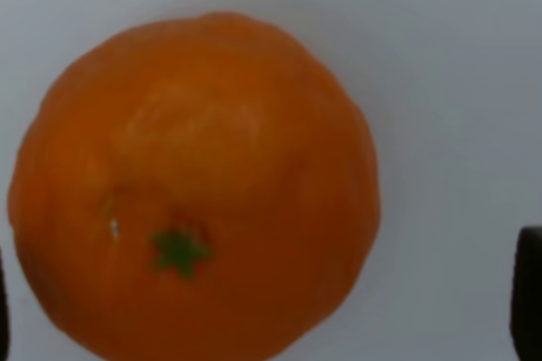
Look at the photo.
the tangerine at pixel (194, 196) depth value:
10.8cm
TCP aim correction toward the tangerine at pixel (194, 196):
left: 1.1cm, up: 1.8cm
